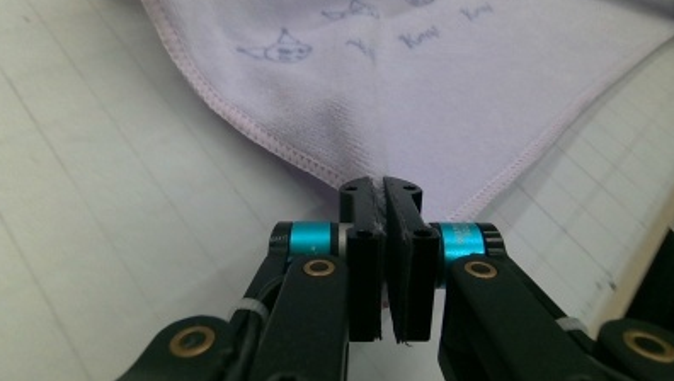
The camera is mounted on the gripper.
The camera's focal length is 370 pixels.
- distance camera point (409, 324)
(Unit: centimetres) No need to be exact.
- approximately 8 centimetres
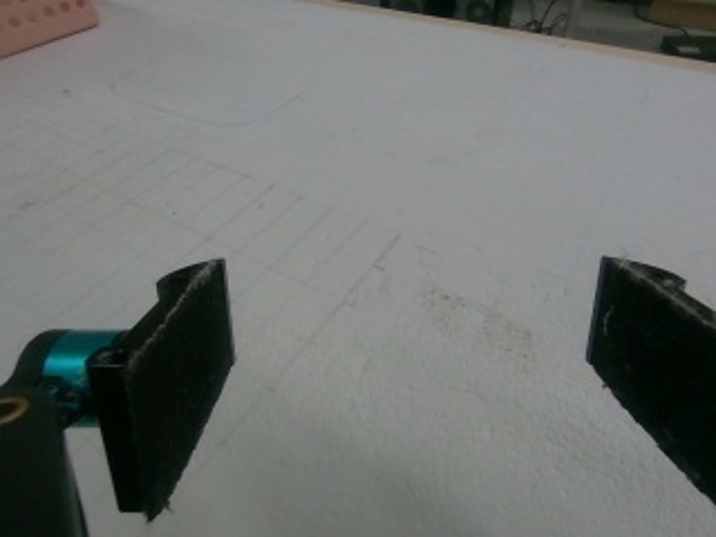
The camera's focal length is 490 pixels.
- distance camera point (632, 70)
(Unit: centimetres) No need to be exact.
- approximately 35 centimetres
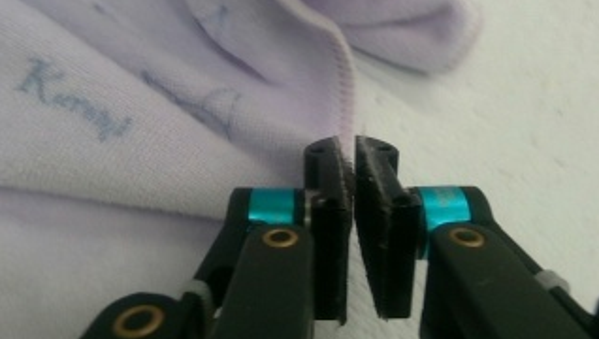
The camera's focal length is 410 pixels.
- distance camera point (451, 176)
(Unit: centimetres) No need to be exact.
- approximately 14 centimetres
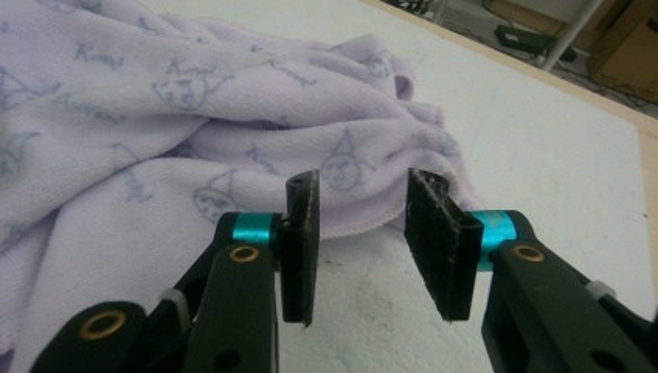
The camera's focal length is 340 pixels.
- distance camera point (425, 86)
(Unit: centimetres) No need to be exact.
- approximately 28 centimetres
